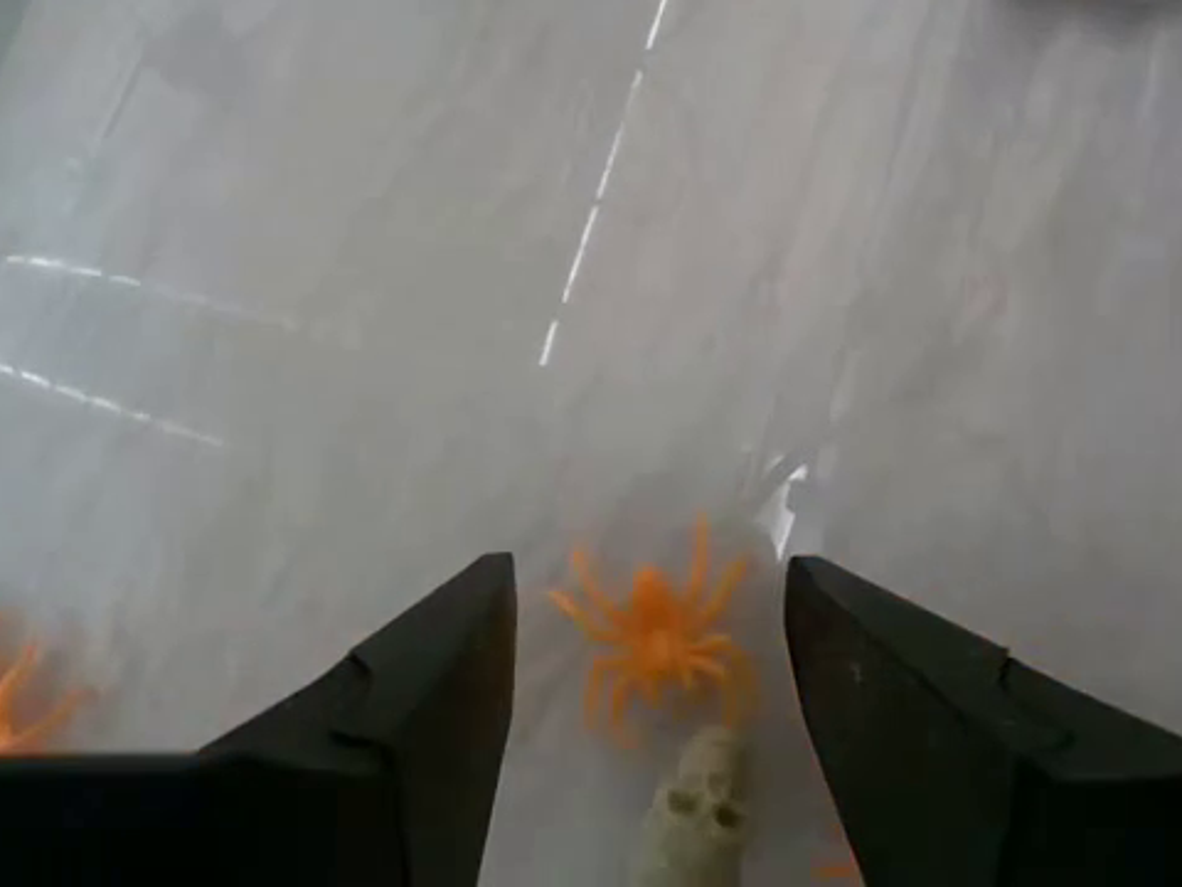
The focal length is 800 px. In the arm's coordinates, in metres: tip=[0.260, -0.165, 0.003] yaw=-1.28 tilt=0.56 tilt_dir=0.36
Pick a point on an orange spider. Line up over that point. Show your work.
Orange spider: at (648, 629)
Spot straight below the gripper: (652, 592)
Gap right in the image ≈ -0.001 m
Gap up in the image ≈ -0.006 m
Image right, in the arm's axes = (cos(yaw), sin(yaw)) = (cos(-1.28), sin(-1.28)) = (0.287, -0.958)
Image up, in the arm's axes = (-sin(yaw), cos(yaw)) = (0.958, 0.287)
Move = gap right · image right + gap up · image up = -0.001 · (0.287, -0.958) + (-0.006) · (0.958, 0.287) = (-0.006, -0.001) m
New position = tip + move = (0.260, -0.165) + (-0.006, -0.001) = (0.254, -0.166) m
Length of the move = √((-0.006)² + (-0.001)²) = 0.006 m
Lined up before the move (within 0.02 m)? 0.006 < 0.02, so yes
